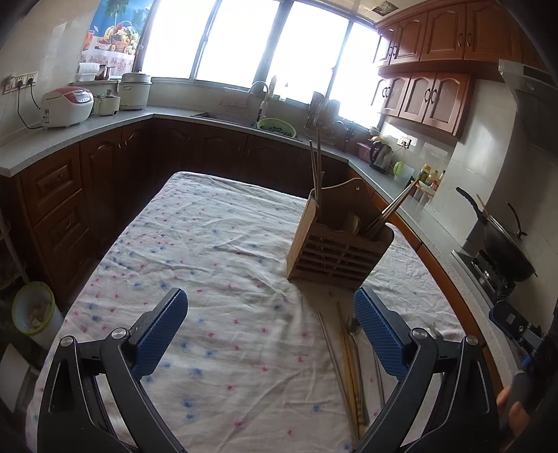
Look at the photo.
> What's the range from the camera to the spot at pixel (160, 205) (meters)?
0.436 m.
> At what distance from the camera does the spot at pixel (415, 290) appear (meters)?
0.428 m.
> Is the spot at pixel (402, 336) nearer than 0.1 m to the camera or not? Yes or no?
Yes.
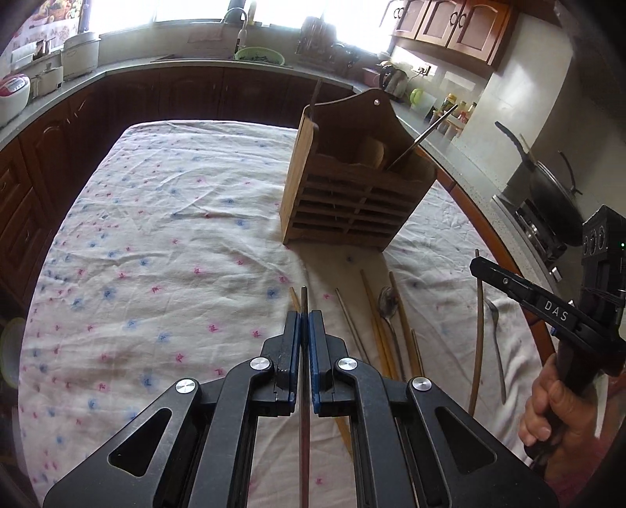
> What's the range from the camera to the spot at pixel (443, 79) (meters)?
1.038 m.
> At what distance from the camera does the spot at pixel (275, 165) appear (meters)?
0.382 m.
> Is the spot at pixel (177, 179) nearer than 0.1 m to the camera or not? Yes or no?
No.
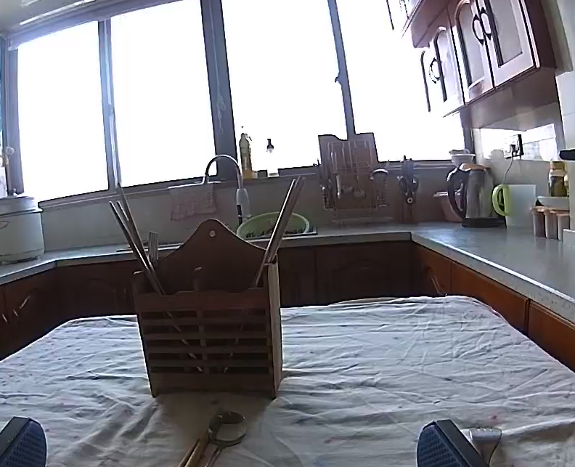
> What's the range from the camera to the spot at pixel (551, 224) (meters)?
1.160 m.
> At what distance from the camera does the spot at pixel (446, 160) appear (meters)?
2.260 m.
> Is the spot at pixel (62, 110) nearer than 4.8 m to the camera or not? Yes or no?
Yes.
